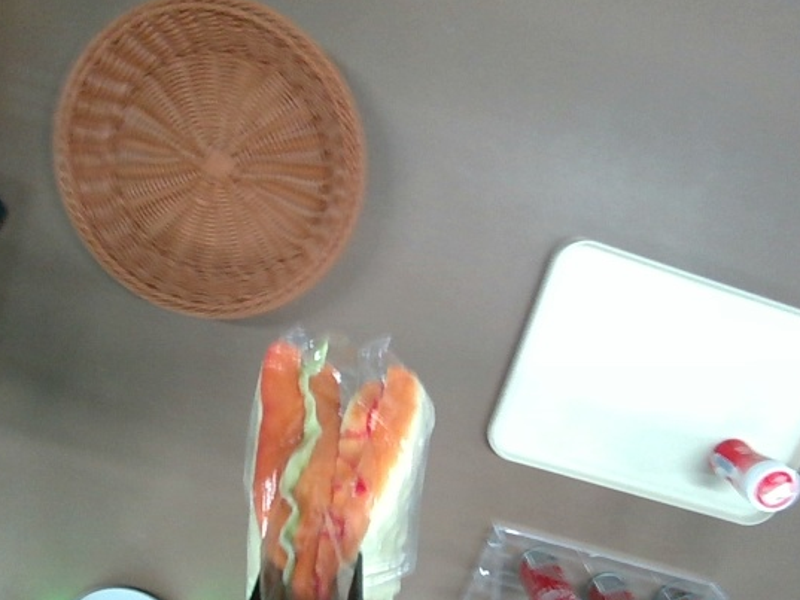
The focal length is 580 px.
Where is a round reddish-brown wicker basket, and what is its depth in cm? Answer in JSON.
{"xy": [210, 139], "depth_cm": 57.3}
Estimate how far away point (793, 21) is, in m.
0.57
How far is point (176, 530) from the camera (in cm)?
70.2
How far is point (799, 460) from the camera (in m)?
0.70
